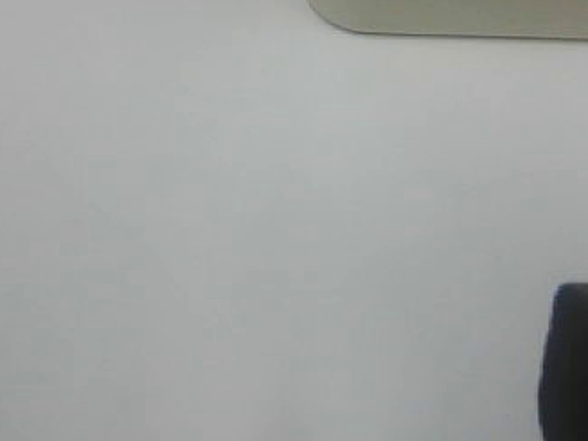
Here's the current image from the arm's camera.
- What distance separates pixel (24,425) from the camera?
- 32.7 centimeters.
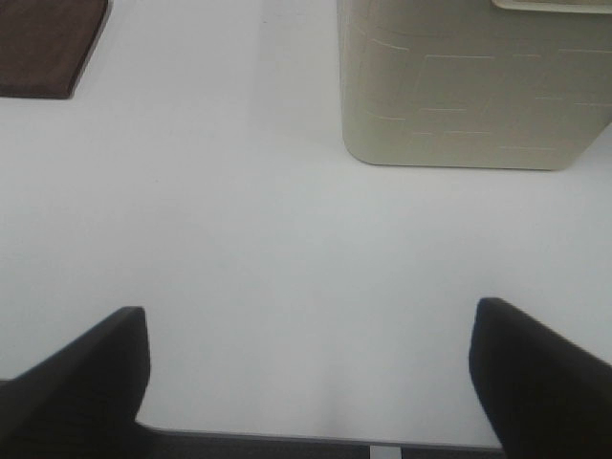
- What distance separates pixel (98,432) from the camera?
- 9.4 centimeters.
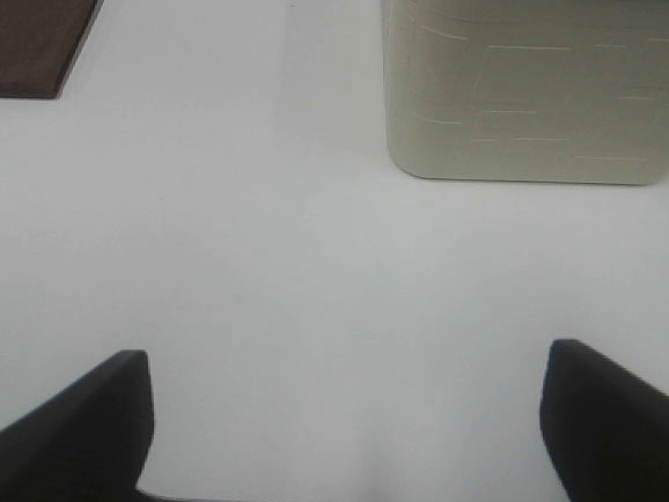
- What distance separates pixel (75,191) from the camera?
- 41.3 centimeters.
